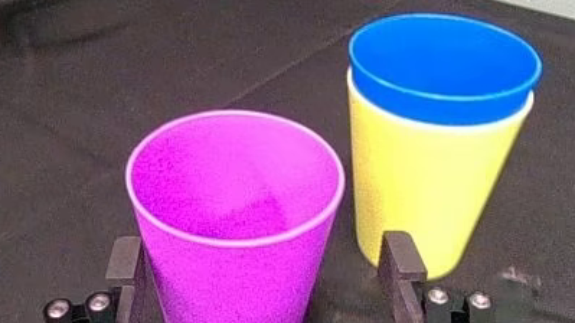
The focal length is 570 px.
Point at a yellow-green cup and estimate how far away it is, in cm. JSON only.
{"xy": [428, 182], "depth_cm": 19.5}
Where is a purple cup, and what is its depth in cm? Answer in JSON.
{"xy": [239, 244], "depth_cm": 14.0}
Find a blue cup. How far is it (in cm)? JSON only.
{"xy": [443, 65], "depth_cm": 23.1}
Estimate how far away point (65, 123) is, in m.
0.34
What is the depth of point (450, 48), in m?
0.23
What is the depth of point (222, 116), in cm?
19.0
